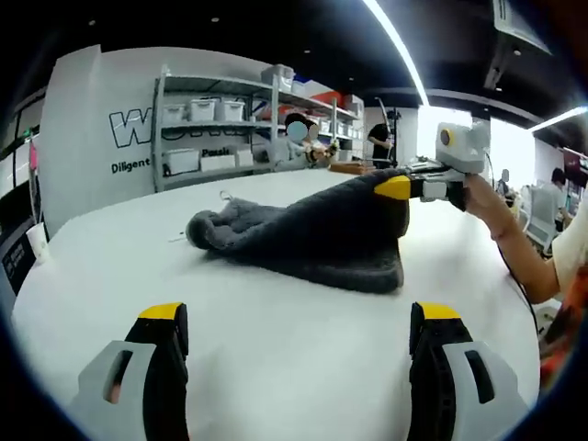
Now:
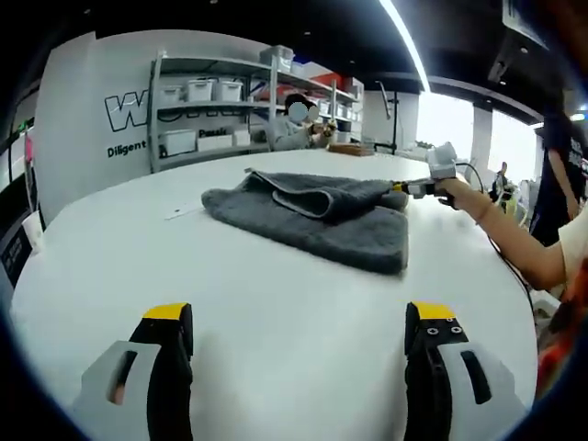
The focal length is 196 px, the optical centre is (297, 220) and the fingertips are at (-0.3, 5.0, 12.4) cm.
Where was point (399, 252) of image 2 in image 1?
[394, 272]
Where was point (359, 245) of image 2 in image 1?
[354, 268]
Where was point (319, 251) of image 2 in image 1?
[315, 277]
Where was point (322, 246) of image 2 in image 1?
[317, 271]
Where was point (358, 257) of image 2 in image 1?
[354, 279]
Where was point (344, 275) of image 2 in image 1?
[340, 297]
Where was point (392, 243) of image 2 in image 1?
[387, 263]
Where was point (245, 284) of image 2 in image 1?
[242, 308]
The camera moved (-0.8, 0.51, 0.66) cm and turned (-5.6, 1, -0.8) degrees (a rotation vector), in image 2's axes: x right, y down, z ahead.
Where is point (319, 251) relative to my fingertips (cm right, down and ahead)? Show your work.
Same point in image 1: (315, 277)
Lens distortion: small
Without the rotation = (315, 277) rotated by (5.6, -1, 0.8) degrees = (311, 257)
Shift in x = 311 - 319 = -8 px, too small to triangulate
Depth ≈ 22.3 cm
Right of the camera = (x - centre x) × depth / focal length = (319 - 297) × 22.3 / 196 = 2.5 cm
Down from the camera = (y - centre y) × depth / focal length = (251 - 220) × 22.3 / 196 = 3.5 cm
From the fingertips = (right, down, depth) - fingertips = (2.5, 3.5, 22.3) - (-0.3, 5.0, 12.4) = (2.8, -1.5, 9.9) cm
Between the fingers? no
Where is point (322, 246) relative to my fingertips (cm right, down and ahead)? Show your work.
Same point in image 1: (317, 271)
Lens distortion: small
Without the rotation = (317, 271) rotated by (5.6, -1, 0.8) degrees = (313, 251)
Shift in x = 313 - 322 = -9 px, too small to triangulate
Depth ≈ 22.2 cm
Right of the camera = (x - centre x) × depth / focal length = (322 - 297) × 22.2 / 196 = 2.8 cm
Down from the camera = (y - centre y) × depth / focal length = (246 - 220) × 22.2 / 196 = 2.9 cm
From the fingertips = (right, down, depth) - fingertips = (2.8, 2.9, 22.2) - (-0.3, 5.0, 12.4) = (3.1, -2.1, 9.8) cm
Between the fingers? no
